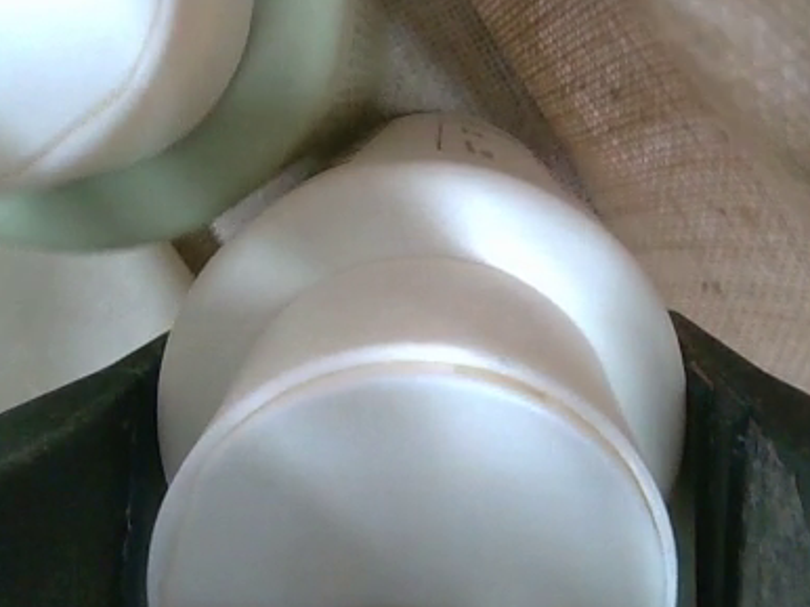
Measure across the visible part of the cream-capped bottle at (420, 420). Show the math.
Actual size: about 6.8 cm
Opposite edges: (160, 420), (683, 420)
Size in the image = 683 - 160 = 523 px
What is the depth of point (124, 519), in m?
0.097
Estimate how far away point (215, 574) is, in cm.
7.5
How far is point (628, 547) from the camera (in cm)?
7.7
